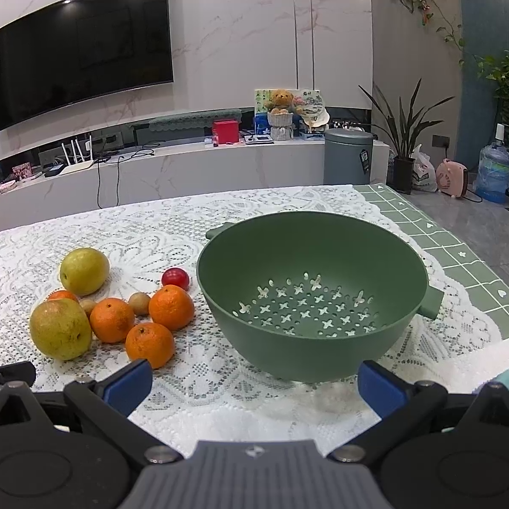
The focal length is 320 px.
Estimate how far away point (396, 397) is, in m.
0.095
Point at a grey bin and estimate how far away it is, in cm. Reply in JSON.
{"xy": [347, 147], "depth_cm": 136.9}
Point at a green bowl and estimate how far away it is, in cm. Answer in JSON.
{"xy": [311, 294], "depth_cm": 35.3}
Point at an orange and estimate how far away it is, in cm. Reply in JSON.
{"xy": [172, 308], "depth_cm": 29.7}
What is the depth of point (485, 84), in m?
1.550
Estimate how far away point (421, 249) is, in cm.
43.0
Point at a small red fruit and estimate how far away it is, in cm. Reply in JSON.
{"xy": [174, 275], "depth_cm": 35.6}
